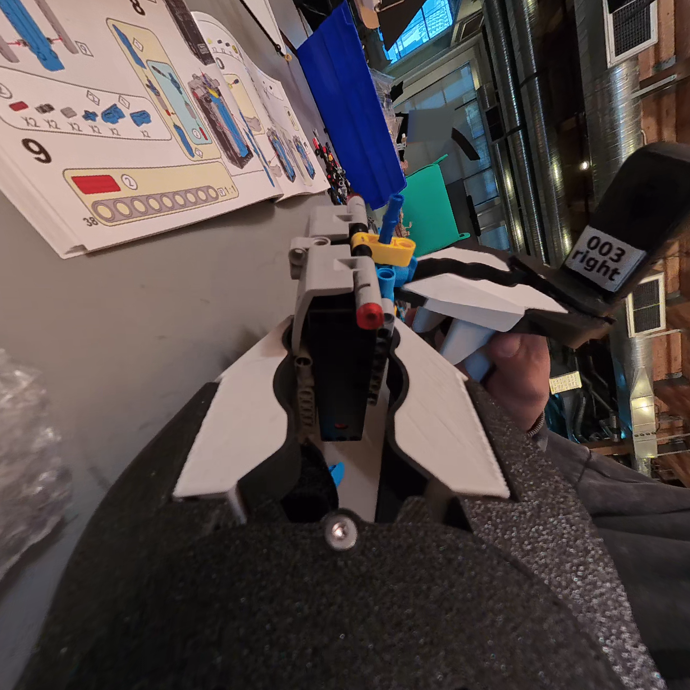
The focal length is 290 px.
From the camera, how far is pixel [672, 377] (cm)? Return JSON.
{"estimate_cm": 398.0}
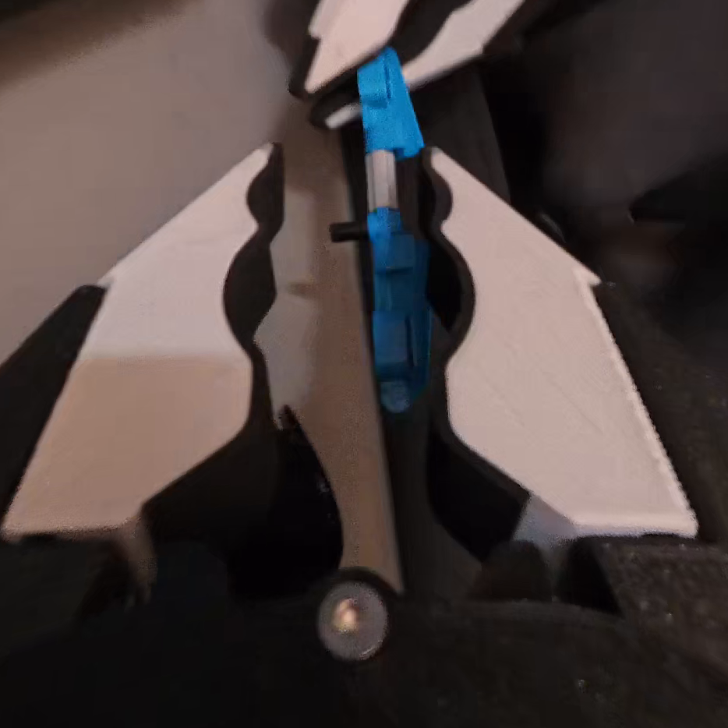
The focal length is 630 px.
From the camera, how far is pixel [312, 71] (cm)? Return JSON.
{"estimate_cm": 14.9}
